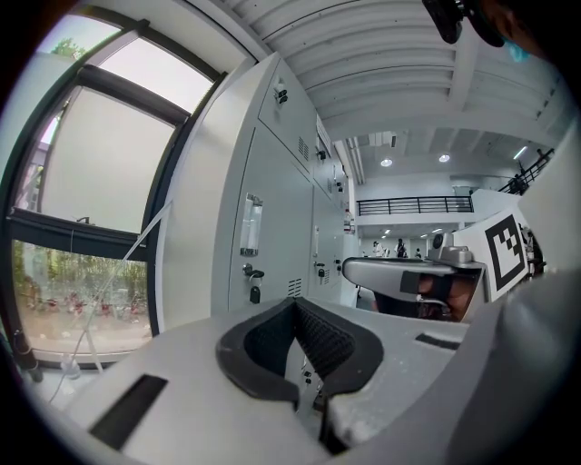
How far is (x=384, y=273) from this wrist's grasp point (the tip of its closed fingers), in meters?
0.078

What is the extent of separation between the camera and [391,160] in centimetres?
465.6

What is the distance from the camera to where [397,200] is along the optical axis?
512.5 centimetres

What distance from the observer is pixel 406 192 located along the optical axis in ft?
15.928

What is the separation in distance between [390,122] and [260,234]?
6.414 ft

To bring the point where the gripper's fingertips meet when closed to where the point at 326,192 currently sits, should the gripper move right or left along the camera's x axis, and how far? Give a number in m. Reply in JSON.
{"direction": "right", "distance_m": 0.152}

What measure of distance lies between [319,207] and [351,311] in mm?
471

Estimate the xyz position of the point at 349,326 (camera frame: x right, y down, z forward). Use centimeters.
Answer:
(3.1, 5.0, 6.0)

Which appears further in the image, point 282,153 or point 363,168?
point 363,168

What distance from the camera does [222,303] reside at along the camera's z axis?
0.179m

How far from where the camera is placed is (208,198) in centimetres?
21.2

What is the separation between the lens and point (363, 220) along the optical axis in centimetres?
592.6

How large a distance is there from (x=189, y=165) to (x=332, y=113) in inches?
75.66

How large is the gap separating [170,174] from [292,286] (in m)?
0.847

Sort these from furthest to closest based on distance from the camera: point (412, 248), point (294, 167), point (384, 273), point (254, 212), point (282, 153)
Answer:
point (412, 248) > point (294, 167) > point (282, 153) > point (254, 212) > point (384, 273)

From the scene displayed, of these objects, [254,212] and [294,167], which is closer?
[254,212]

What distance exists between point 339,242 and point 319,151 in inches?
21.30

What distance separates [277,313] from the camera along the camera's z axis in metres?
0.083

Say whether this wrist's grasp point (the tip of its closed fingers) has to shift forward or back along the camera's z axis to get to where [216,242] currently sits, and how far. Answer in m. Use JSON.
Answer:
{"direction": "forward", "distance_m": 0.070}

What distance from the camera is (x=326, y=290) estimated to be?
1.939 ft

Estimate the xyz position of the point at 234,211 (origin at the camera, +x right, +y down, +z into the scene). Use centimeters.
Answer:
(-8.9, -3.2, 20.5)

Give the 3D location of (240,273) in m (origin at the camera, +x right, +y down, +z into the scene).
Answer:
(-0.082, 0.068, 0.206)

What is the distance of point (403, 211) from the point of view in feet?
16.190

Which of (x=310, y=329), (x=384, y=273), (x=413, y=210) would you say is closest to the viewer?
(x=310, y=329)

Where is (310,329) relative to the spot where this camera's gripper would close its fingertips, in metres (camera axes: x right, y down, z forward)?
(0.005, 0.014, -0.027)

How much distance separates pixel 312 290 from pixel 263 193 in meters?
0.361

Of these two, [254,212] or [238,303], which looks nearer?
[238,303]
